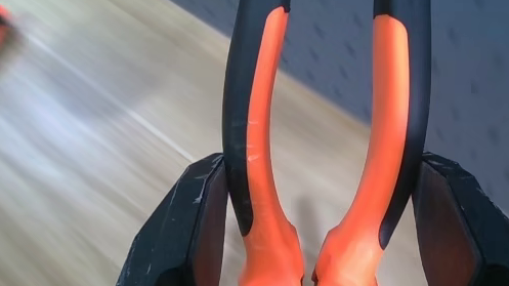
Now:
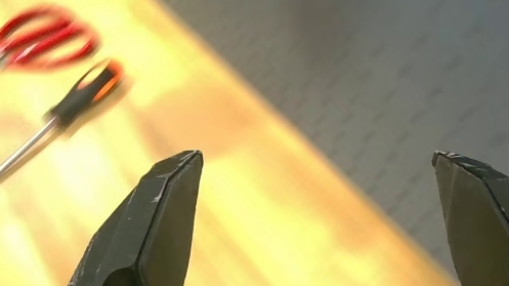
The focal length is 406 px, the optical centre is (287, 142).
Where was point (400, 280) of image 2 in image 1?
hidden
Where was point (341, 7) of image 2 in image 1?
out of view
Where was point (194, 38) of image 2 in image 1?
out of view
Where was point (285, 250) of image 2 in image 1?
hidden
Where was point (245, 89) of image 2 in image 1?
[165, 7]
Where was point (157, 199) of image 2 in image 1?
on the gripper
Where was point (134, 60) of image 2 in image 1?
[26, 1]
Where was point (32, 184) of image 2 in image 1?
out of view
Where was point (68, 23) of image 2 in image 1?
out of view
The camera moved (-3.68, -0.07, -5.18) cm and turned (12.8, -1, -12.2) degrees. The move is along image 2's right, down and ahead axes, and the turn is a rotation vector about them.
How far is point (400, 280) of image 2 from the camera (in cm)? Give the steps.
Same point in image 1: hidden, so can't triangulate
Depth ≈ 31.3 cm
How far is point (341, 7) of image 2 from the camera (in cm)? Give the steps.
Same point in image 1: out of view, so can't triangulate
Depth ≈ 28.5 cm
